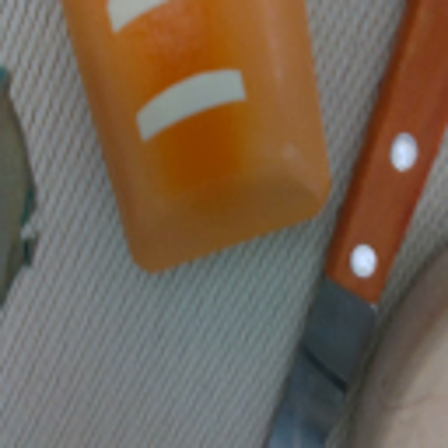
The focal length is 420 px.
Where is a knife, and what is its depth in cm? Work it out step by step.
Location: (404, 134)
Endpoints: (342, 219), (402, 238)
Apparent size = sqrt((402 - 342)^2 + (238 - 219)^2) = 63 px
Physical size: about 1.5 cm
Distance from the camera = focal length * physical size / apparent size = 420 * 1.5 / 63 = 10.0 cm
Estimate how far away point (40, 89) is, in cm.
10.0
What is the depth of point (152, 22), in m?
0.08
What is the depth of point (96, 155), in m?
0.10
